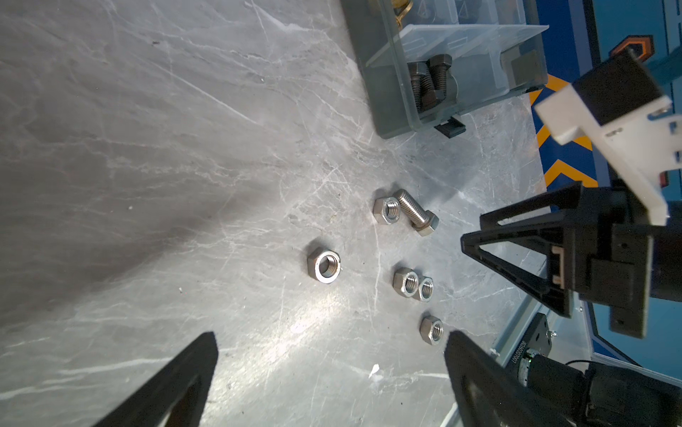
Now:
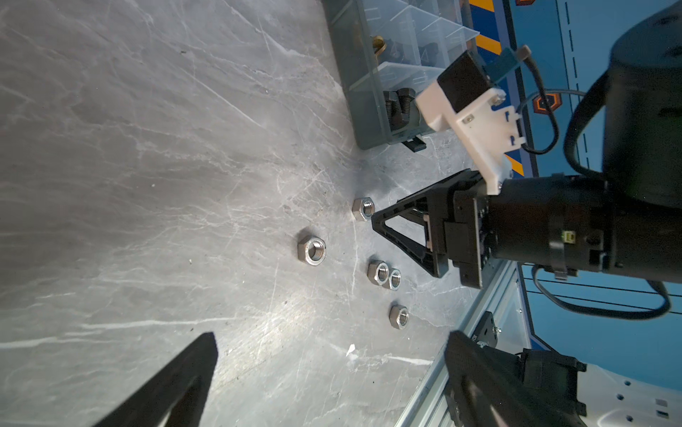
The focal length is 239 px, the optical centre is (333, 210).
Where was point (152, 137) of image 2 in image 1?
[125, 152]
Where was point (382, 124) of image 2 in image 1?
[407, 106]
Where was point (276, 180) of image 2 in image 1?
[278, 187]
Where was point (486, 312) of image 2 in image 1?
[538, 314]
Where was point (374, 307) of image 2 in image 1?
[401, 321]
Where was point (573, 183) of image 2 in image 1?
moved
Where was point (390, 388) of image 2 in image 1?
[422, 408]
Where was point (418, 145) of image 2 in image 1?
[456, 128]
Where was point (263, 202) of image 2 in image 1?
[263, 214]
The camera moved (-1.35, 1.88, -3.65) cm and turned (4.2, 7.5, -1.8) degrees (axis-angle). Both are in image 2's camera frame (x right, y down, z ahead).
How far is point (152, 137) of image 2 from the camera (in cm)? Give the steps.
Match in image 1: (125, 152)
Lens distortion: small
With the camera's turn undone = (125, 152) rotated by (-4.2, -7.5, 1.8) degrees = (69, 156)
Shift in x = 69 − 152 = -83 px
Pixels from centre = 69 − 333 = -264 px
Depth = (focal length × move right − pixels from centre × move ahead) ÷ shift = (239 × (-1.35) − (-264) × (-3.65)) ÷ (-83) = (-322.65 − 963.6) ÷ (-83) = -1286.25 ÷ (-83) = 15.5 cm
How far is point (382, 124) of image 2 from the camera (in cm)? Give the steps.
Match in image 1: (407, 106)
Lens distortion: small
With the camera's turn undone = (407, 106) rotated by (-4.2, -7.5, 1.8) degrees = (375, 131)
Shift in x = 375 − 382 = -7 px, too small to triangulate
Depth ≈ 23.3 cm
